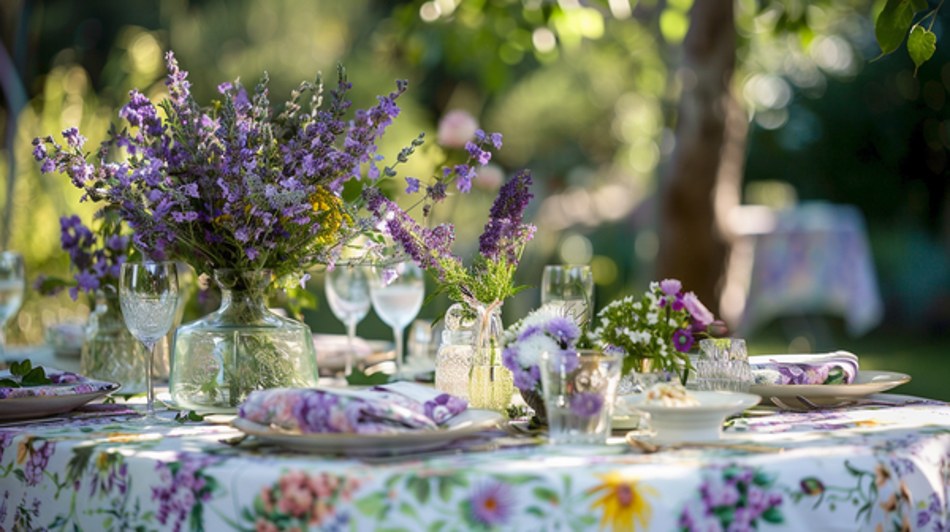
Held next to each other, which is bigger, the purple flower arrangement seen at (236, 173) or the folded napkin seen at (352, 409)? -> purple flower arrangement
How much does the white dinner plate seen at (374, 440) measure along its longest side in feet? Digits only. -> 0.8
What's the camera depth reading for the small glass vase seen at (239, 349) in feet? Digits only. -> 4.9
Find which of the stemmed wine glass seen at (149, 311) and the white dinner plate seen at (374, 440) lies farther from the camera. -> stemmed wine glass
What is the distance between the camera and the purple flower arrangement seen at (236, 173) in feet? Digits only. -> 4.8
